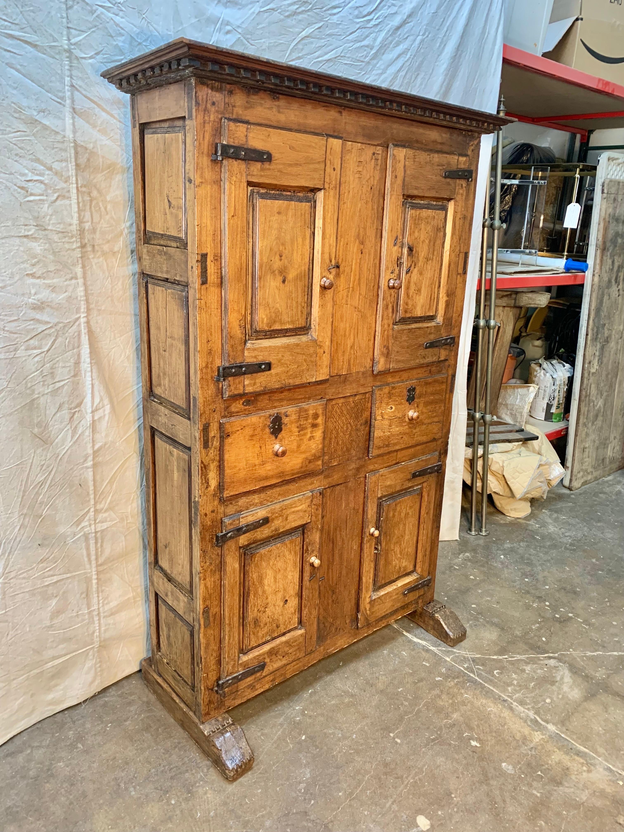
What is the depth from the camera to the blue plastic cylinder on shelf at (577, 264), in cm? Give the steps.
Edge pixels: (564, 264), (587, 269)
Physical span parallel to the image plane ≈ 11.6 cm
Apparent span = sqrt((587 - 564)^2 + (269 - 264)^2) = 24 px
Focal length ≈ 640 px
Distance from the camera = focal length * physical span / apparent span = 640 * 11.6 / 24 = 309.3 cm
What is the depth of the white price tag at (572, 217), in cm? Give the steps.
Edge pixels: (575, 202), (569, 229)
Physical span parallel to the image plane ≈ 13.3 cm
Apparent span = sqrt((575 - 569)^2 + (229 - 202)^2) = 28 px
Distance from the camera = focal length * physical span / apparent span = 640 * 13.3 / 28 = 304.0 cm
